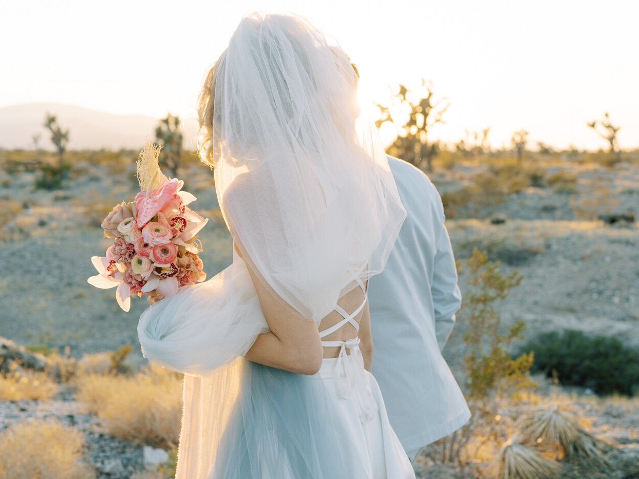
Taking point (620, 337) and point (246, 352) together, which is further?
point (620, 337)

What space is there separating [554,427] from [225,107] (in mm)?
3643

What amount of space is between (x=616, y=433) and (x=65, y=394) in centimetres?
571

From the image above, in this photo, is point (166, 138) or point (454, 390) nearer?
point (454, 390)

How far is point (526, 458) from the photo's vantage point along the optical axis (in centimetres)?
379

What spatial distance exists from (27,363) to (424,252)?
20.1ft

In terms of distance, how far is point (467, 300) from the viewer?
6.57 meters

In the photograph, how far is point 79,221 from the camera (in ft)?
58.0

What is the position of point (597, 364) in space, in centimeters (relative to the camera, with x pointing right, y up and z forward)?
(382, -172, 781)

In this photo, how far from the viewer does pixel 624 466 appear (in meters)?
3.90

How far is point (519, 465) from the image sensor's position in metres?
3.74

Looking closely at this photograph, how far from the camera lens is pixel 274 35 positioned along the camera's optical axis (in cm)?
154

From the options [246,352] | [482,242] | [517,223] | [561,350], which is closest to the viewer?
[246,352]

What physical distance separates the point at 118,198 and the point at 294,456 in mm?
22707

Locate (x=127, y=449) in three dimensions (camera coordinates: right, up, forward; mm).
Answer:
(-1504, -1642, 4431)

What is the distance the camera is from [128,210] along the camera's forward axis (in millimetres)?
1630

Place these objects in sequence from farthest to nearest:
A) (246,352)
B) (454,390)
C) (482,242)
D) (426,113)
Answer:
(482,242)
(426,113)
(454,390)
(246,352)

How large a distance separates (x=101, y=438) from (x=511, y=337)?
133 inches

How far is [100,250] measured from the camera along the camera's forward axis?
14.1 meters

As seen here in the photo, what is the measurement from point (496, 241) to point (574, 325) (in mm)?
3746

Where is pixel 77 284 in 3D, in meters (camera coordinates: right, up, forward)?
(-5.20, -0.96, 12.20)

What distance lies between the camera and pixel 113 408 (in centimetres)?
469

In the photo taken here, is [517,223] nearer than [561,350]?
No
